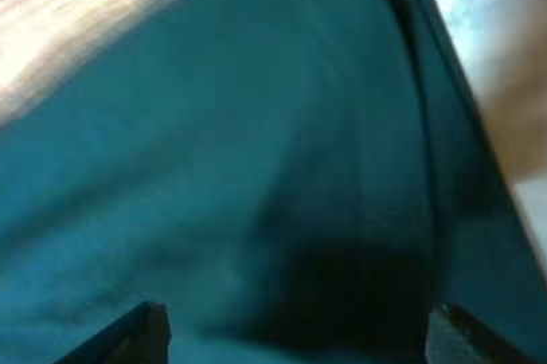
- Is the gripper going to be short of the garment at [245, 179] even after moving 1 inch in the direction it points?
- yes
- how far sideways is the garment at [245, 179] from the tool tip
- left: 0.6 inches
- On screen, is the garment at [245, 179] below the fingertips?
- no
